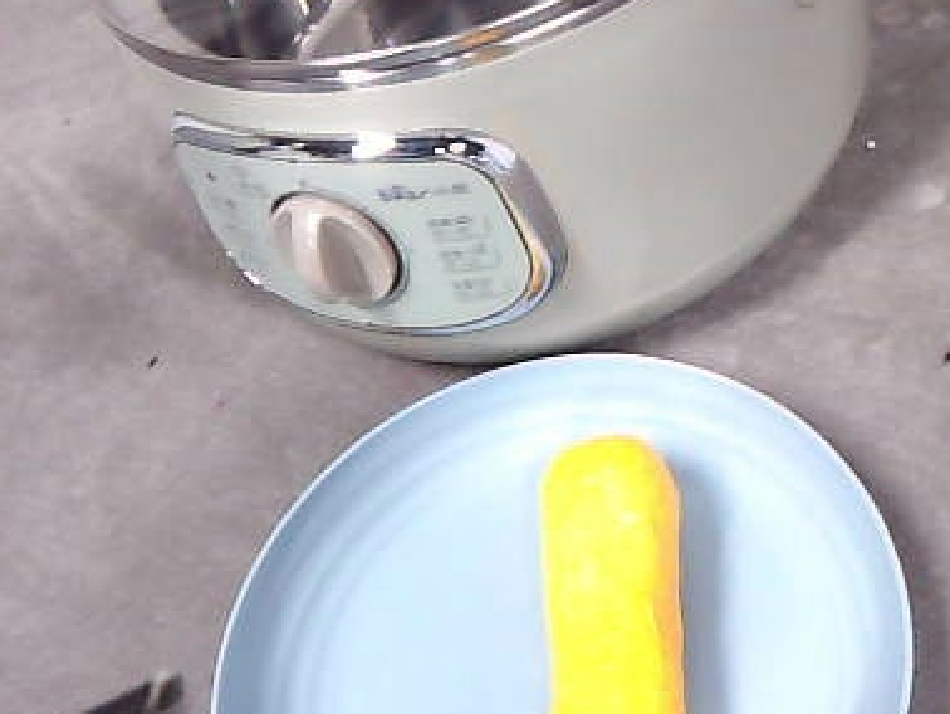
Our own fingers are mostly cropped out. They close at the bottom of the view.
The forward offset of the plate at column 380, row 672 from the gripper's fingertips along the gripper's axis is 19 cm.
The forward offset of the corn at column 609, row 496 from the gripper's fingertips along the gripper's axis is 18 cm.
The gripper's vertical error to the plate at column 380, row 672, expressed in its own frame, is 11 cm down.
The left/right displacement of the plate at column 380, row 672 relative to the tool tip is 6 cm left.
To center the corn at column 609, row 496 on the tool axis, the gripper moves 1 cm right and 5 cm down.
